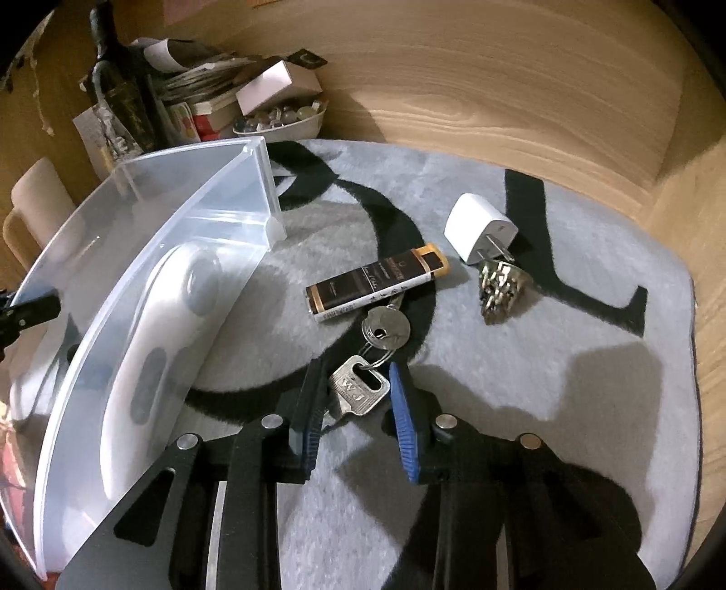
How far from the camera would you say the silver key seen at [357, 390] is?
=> 11.8 cm
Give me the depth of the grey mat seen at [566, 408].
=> 11.0 cm
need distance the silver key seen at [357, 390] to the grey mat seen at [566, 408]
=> 11.4 cm
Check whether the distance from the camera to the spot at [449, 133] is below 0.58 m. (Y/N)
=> Y
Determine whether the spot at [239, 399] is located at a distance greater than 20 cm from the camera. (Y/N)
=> N
